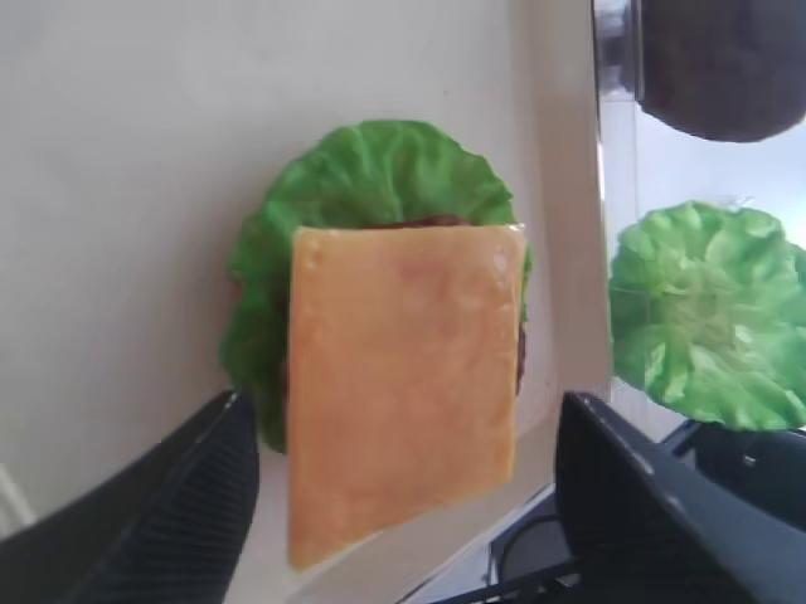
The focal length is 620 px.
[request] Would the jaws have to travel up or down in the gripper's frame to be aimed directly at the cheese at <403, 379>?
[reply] Down.
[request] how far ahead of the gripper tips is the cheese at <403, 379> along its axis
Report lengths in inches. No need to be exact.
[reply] Roughly 2 in.
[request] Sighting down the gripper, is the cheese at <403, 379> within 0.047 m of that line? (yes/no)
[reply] Yes.
